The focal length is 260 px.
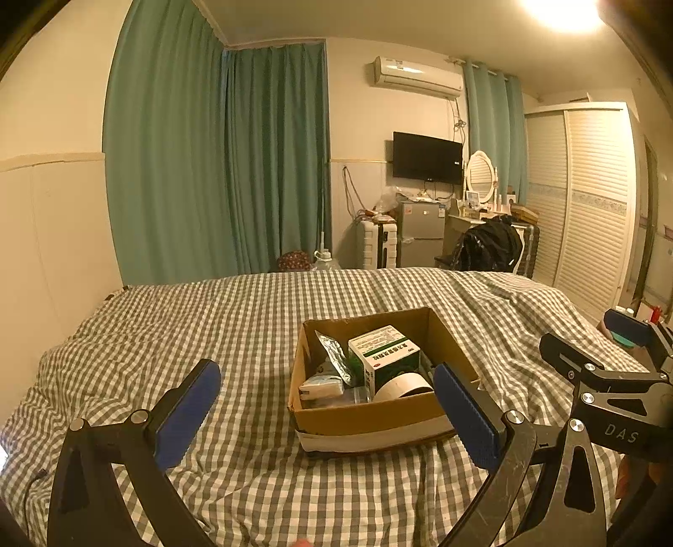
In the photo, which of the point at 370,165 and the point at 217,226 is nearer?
the point at 217,226

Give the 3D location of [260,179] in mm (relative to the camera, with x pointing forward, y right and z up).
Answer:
(2171, -601, 992)

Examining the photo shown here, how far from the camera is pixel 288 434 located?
1.070ft

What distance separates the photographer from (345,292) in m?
0.67

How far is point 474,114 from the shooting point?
1.85 meters

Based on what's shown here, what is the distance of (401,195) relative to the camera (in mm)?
2061

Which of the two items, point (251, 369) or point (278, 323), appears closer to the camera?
point (251, 369)

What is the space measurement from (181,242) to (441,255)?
1.96m

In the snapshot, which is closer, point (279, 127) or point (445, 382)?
point (445, 382)

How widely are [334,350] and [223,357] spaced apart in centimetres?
24.6

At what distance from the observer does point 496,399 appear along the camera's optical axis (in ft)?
0.97

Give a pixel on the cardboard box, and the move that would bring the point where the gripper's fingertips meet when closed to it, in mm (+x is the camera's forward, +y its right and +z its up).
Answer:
(370, 420), offset (118, 48, -107)

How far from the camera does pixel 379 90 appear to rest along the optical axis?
1.85 meters

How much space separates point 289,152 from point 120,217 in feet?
5.78

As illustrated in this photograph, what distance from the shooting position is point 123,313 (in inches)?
22.62

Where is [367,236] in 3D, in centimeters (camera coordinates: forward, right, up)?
(193.5, 31.5, 39.5)

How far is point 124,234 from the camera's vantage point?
2.478 ft

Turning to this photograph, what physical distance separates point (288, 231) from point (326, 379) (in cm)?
222.9
